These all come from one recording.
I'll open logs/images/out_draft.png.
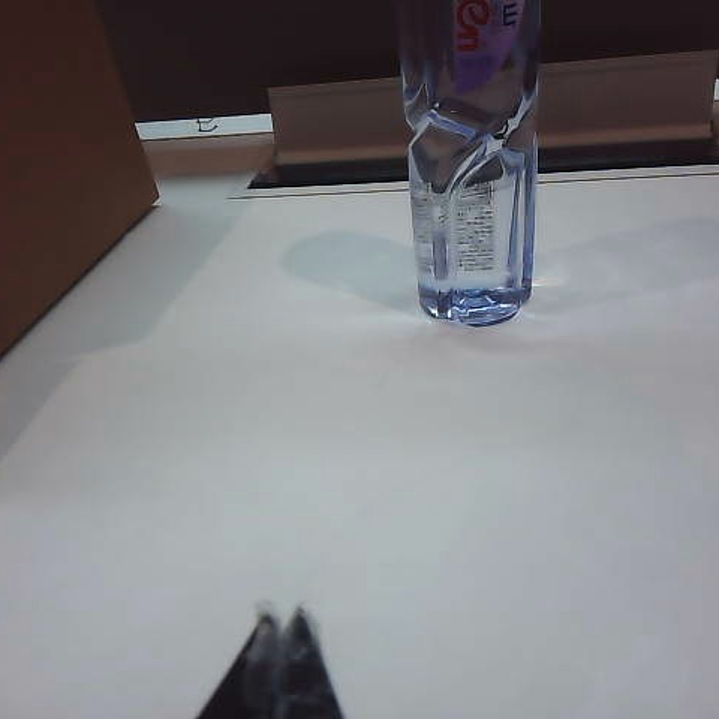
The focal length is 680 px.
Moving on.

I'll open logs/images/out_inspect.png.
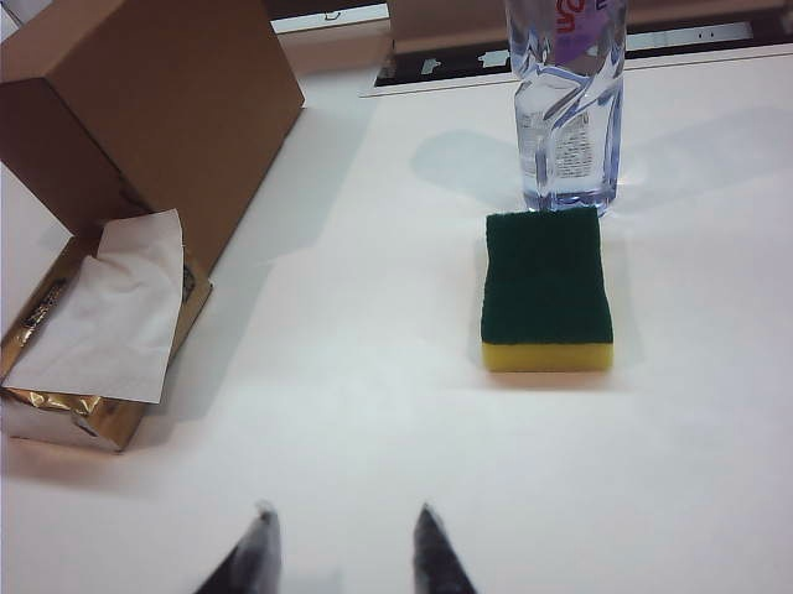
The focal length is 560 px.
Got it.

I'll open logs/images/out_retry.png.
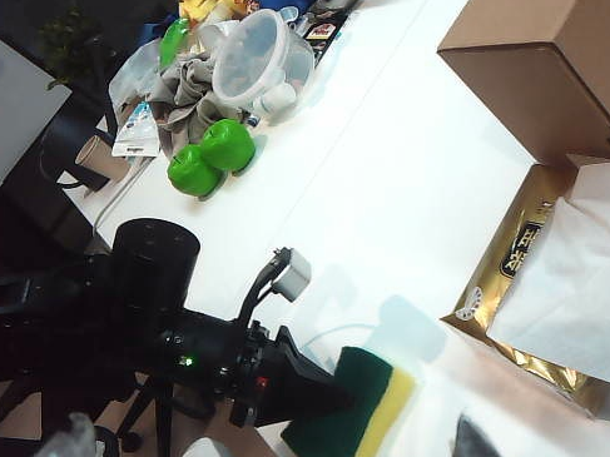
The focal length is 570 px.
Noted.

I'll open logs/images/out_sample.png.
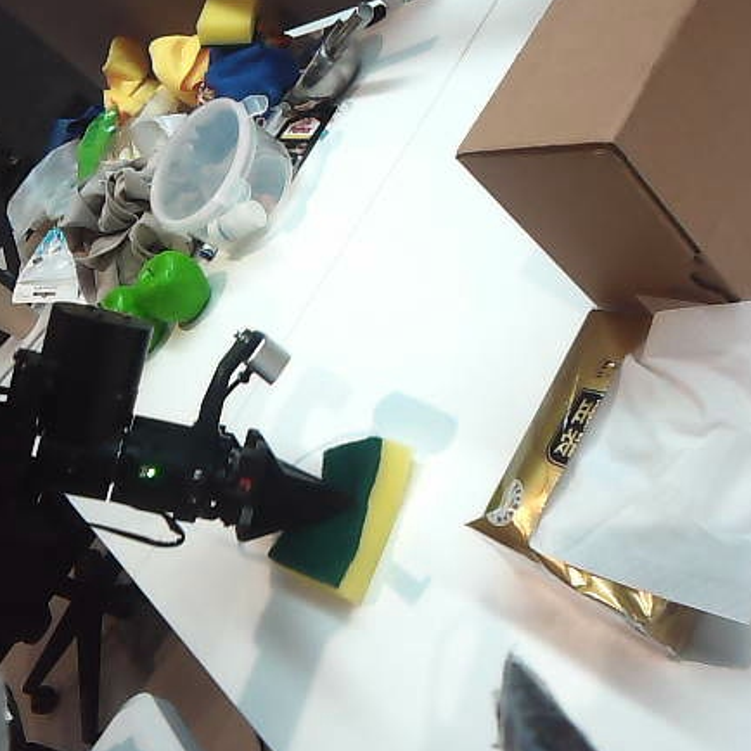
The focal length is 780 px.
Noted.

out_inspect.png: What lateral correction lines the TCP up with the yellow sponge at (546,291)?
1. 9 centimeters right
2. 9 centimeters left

1.

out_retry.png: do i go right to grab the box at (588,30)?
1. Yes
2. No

1.

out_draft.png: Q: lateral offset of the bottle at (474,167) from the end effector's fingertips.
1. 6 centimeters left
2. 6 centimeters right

2.

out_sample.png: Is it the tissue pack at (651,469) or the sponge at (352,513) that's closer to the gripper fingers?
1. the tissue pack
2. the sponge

1.

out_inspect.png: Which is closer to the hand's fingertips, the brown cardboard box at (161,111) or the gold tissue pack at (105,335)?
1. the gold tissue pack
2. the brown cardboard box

1.

